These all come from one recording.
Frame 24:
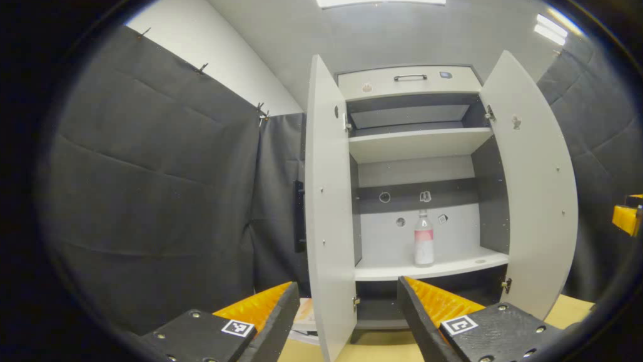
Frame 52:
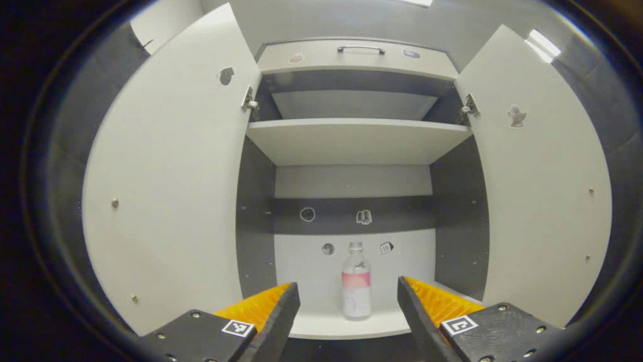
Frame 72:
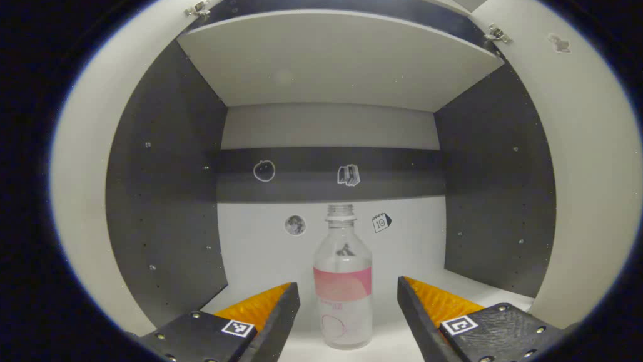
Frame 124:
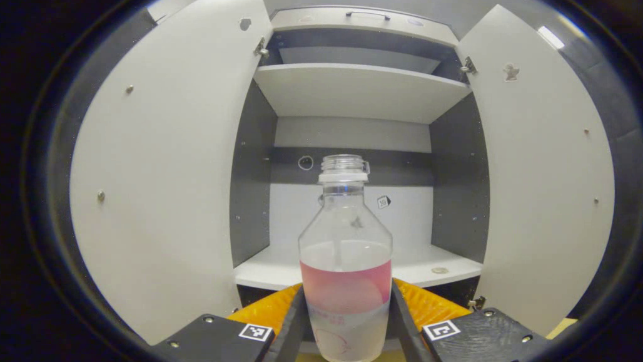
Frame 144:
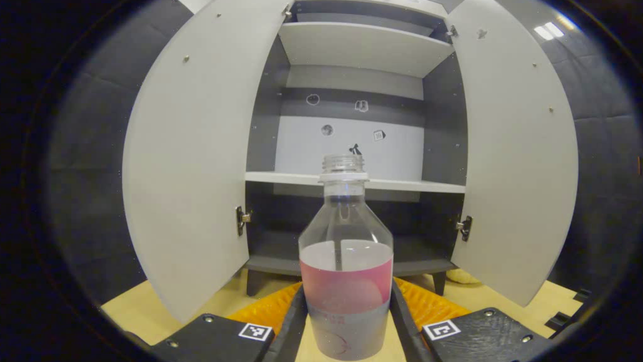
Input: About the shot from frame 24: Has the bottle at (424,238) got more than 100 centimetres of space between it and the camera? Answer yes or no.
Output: No.
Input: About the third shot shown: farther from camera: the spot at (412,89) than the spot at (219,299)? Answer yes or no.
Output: Yes.
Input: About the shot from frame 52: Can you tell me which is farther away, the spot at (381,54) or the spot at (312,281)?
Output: The spot at (312,281) is deeper.
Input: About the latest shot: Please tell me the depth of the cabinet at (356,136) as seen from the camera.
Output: 63.8 centimetres, roughly.
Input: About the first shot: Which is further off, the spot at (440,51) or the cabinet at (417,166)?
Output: That would be the spot at (440,51).
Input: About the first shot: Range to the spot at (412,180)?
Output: About 76.7 centimetres.
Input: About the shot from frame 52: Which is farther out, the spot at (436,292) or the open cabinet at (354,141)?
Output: The open cabinet at (354,141) is deeper.
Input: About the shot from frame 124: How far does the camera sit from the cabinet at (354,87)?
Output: The camera is 42.1 centimetres from the cabinet at (354,87).
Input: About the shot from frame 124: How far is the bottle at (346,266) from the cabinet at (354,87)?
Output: 44.7 centimetres
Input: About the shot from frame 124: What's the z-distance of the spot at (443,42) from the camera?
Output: It's about 29.8 centimetres away.
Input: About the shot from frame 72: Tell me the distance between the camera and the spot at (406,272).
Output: The camera is 36.6 centimetres from the spot at (406,272).
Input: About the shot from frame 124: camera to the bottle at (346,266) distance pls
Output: Estimated at 9.7 centimetres.
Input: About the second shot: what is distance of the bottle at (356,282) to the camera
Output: Looks like 38.8 centimetres.
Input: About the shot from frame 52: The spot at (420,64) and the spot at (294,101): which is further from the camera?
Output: the spot at (294,101)
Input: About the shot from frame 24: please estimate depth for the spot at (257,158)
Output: Somewhere near 136.0 centimetres.
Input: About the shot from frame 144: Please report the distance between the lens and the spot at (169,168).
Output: It's about 19.2 centimetres away.
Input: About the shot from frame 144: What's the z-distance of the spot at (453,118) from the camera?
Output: Depth: 44.1 centimetres.
